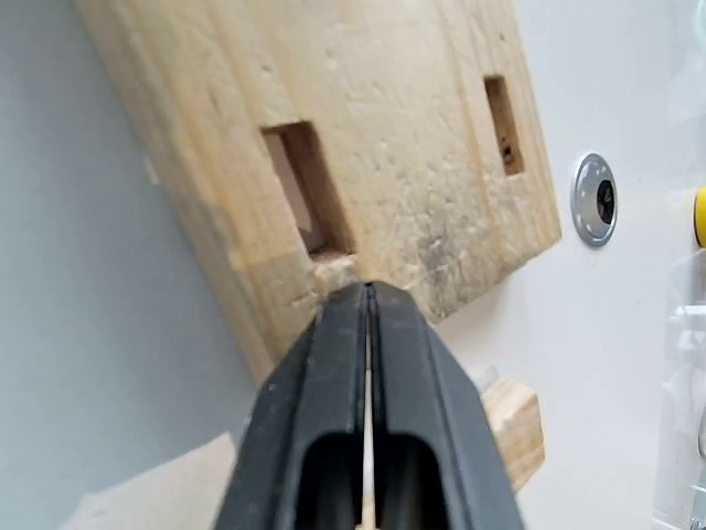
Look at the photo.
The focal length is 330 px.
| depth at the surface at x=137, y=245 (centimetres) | 8.9 |
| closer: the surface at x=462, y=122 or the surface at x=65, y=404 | surface at x=65, y=404 |
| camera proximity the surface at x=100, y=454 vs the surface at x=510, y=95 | surface at x=100, y=454 |
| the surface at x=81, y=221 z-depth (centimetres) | 8.4 |
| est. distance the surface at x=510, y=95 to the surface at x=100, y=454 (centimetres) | 16.9 |
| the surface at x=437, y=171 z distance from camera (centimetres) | 10.6 |
